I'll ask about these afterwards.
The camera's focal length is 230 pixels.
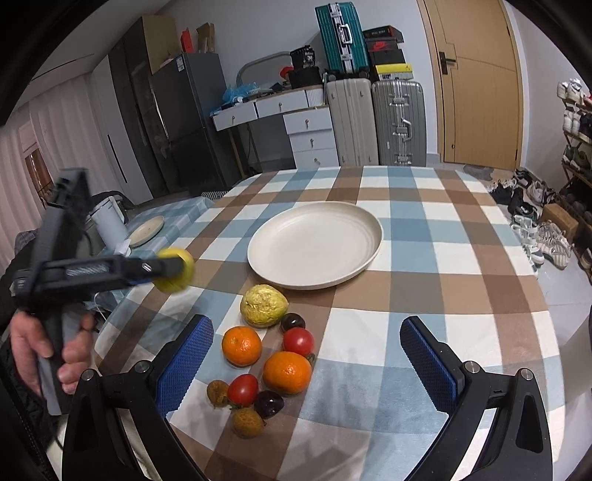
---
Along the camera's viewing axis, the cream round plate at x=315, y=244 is 353 mm out.
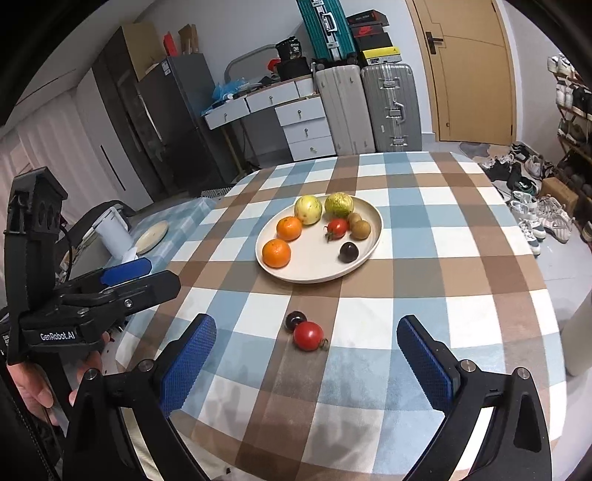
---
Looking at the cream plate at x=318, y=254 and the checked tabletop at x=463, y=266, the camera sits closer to the checked tabletop.
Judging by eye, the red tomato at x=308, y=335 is 227 mm from the camera.
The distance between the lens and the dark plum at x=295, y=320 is 251 mm.
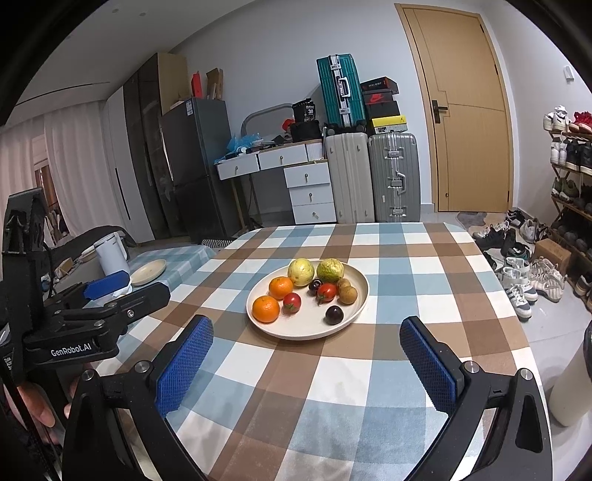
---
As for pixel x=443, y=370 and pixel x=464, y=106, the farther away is pixel x=464, y=106.
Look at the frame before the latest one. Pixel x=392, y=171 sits 481 mm from the camera.
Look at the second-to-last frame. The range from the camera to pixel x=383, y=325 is 237 mm.
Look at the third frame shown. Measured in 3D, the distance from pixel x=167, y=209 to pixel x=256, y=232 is 2273 mm.
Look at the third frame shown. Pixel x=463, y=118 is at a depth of 1690 mm.
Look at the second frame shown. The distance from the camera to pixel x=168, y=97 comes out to 1452 mm.
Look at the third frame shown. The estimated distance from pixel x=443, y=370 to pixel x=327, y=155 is 1938 mm.
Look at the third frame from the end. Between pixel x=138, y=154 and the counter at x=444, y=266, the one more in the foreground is the counter at x=444, y=266.
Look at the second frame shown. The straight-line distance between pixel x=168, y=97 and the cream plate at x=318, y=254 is 2277 mm.
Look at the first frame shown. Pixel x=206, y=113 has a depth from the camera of 1670 mm.
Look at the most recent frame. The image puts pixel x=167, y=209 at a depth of 2378 mm.
